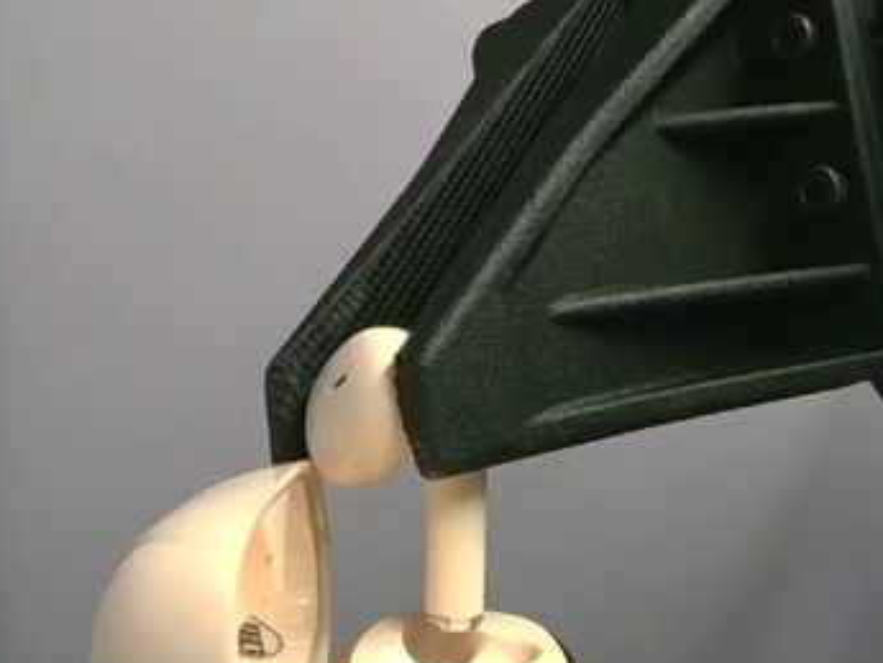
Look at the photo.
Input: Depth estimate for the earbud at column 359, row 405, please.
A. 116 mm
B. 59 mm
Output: A.
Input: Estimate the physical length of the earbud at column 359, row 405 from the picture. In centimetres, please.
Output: 1.6 cm.
